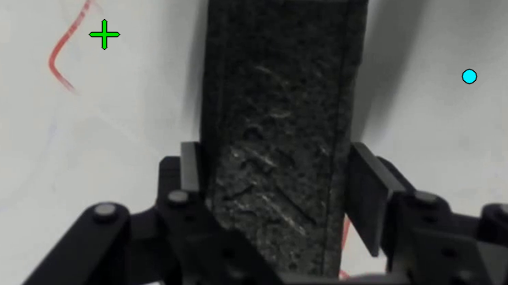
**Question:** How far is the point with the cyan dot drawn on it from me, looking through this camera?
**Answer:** 7.3 in

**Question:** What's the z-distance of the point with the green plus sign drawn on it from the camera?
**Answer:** 6.9 in

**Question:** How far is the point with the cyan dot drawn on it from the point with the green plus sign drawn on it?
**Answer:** 5.5 in

